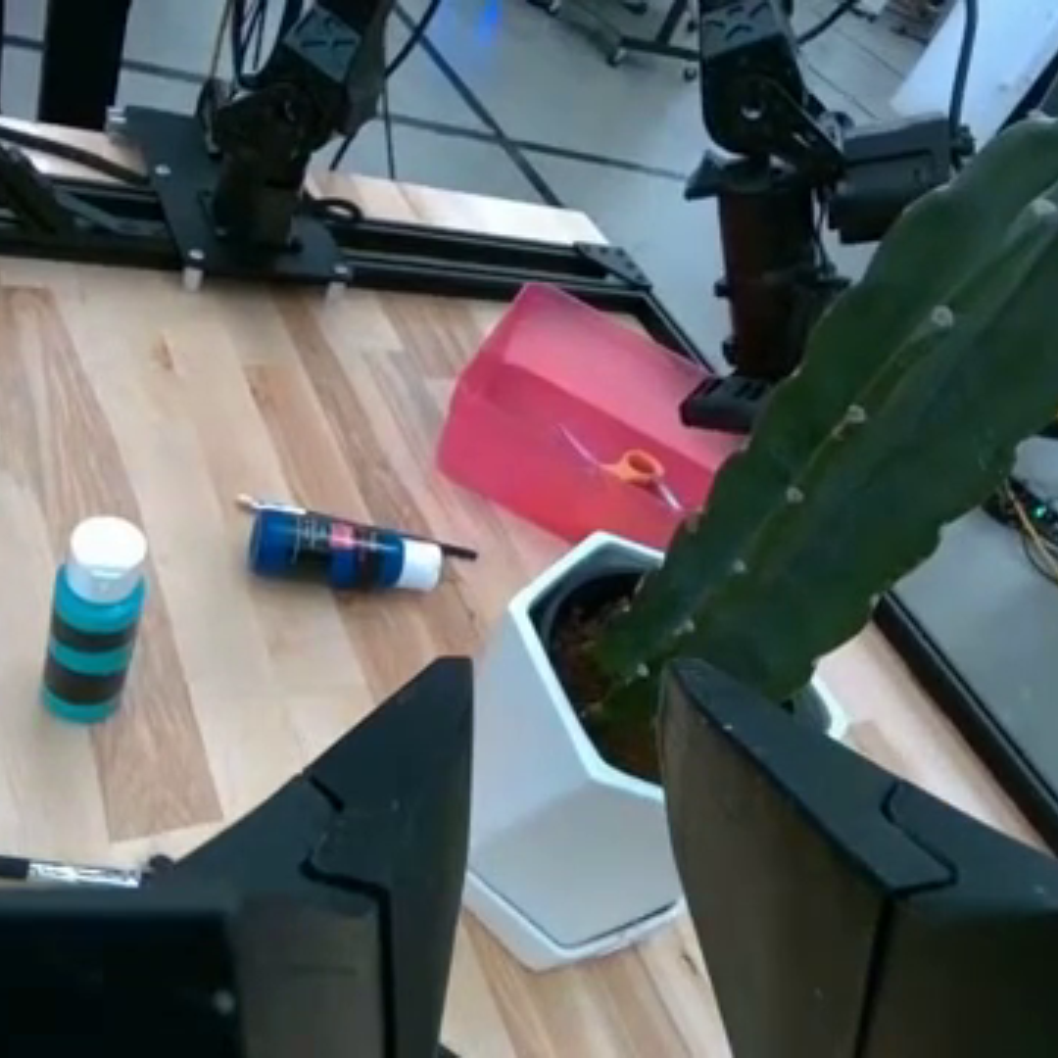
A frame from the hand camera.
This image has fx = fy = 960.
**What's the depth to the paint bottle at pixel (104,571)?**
35.7 centimetres.

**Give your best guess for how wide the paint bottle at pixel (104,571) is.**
3.1 centimetres.

